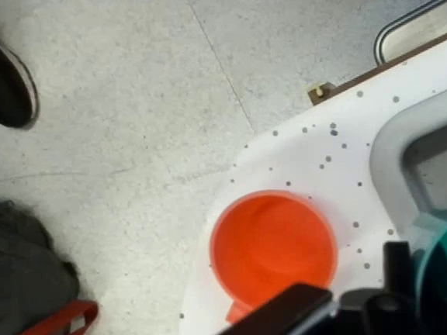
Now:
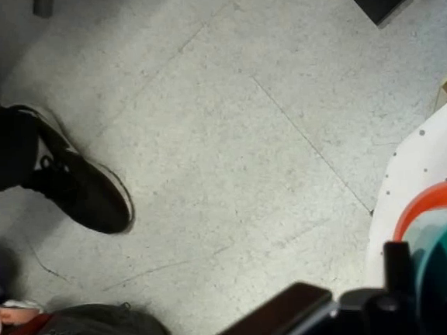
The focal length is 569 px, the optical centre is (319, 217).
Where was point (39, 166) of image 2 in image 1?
out of view
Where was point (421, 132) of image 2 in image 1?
[275, 132]
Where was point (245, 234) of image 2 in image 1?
[148, 161]
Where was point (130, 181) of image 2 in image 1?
[40, 78]
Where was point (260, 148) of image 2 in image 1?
[182, 79]
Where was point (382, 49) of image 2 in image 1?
[324, 14]
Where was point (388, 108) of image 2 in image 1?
[316, 73]
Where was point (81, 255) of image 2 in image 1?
out of view
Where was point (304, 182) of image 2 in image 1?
[218, 125]
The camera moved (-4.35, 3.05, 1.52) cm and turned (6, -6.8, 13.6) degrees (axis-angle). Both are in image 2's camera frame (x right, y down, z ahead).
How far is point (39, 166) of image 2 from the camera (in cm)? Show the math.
In image 1: out of view, so can't triangulate
Estimated depth: about 79.5 cm
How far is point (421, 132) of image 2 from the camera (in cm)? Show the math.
In image 1: (275, 132)
Lens distortion: small
Without the rotation = (275, 132) rotated by (-6, 6.8, -13.6) degrees = (331, 197)
Shift in x = 331 - 421 = -90 px
Pixels from centre = 331 - 319 = 12 px
Depth = (focal length * move right - pixels from centre * move ahead) / shift = (569 * (-4.35) - 12 * 1.52) / (-90) = (-2475.15 - 18.24) / (-90) = -2493.39 / (-90) = 27.7 cm
